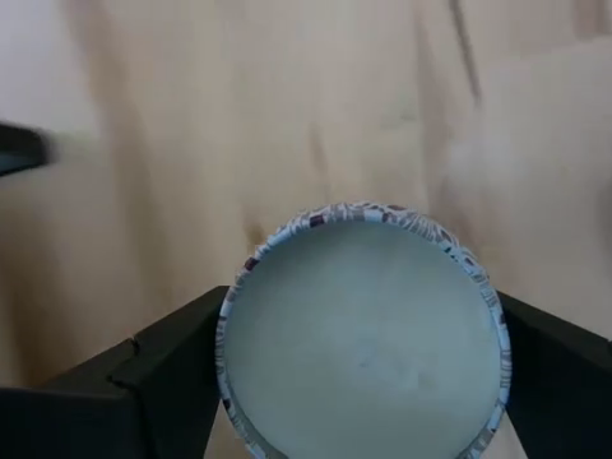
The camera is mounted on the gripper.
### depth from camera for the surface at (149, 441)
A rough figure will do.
Roughly 6 cm

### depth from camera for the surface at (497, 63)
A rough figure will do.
Roughly 12 cm

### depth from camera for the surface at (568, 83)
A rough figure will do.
Roughly 12 cm

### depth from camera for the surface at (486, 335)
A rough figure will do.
Roughly 8 cm

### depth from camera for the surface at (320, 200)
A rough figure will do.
Roughly 13 cm

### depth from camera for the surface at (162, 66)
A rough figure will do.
Roughly 14 cm

